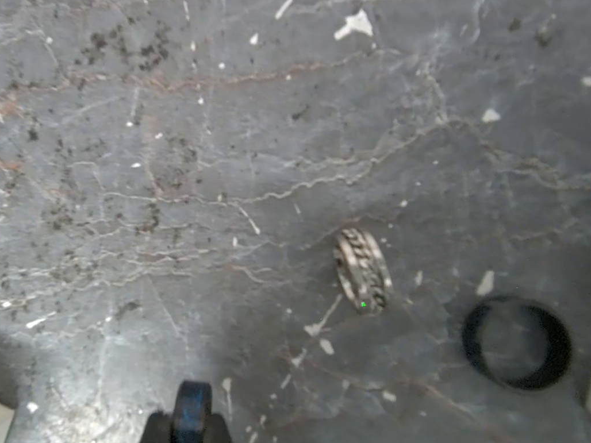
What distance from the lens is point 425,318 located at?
0.414ft

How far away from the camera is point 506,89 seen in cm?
13.2

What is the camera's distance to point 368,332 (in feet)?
0.41

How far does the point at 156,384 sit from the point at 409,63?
121 millimetres

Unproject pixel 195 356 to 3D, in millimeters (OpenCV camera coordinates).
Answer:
(-32, 40, 118)

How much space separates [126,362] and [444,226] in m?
0.10

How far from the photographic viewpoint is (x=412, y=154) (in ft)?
0.42

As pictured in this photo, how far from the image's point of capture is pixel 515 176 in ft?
0.43

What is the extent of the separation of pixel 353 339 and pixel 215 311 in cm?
4.2

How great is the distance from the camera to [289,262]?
0.402 ft

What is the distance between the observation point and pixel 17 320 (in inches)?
4.40

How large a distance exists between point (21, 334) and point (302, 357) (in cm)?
9.2

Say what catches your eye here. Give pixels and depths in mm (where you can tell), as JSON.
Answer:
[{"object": "flat black ring", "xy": [518, 345]}, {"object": "bench", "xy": [79, 106], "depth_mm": 117}, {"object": "silver chain-pattern ring", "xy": [364, 272]}]

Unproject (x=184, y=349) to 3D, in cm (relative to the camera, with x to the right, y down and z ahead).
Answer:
(-3.5, 3.8, 11.8)

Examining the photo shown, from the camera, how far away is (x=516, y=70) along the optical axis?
0.13m
